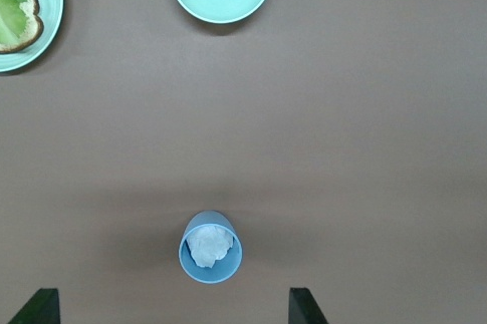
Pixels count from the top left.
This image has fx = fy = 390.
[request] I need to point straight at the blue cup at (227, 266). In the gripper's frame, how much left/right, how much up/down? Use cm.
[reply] Right by 5 centimeters / down by 13 centimeters.
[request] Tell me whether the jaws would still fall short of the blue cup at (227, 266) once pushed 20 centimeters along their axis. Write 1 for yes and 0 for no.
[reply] 1
